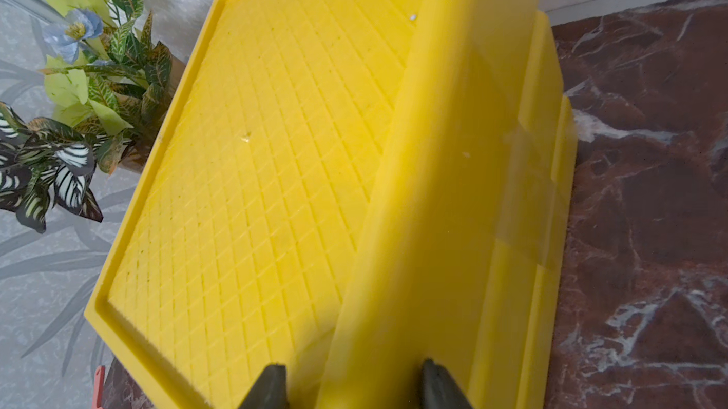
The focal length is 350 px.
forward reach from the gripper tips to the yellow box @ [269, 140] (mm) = 82
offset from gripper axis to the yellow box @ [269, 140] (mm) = left by 37, up by 35
